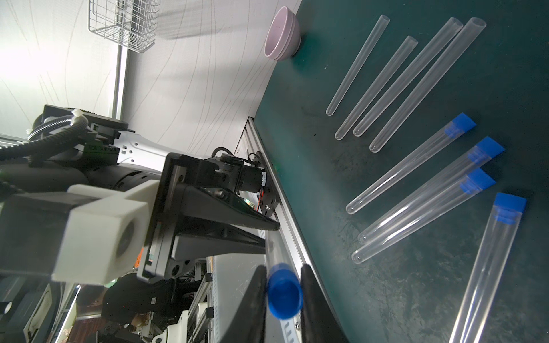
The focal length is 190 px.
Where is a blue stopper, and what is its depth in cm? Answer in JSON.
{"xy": [284, 292], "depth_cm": 7.6}
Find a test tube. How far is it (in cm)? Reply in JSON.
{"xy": [384, 19], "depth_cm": 28.7}
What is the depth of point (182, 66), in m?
0.57
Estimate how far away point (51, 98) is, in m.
0.52
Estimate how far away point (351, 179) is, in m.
0.28
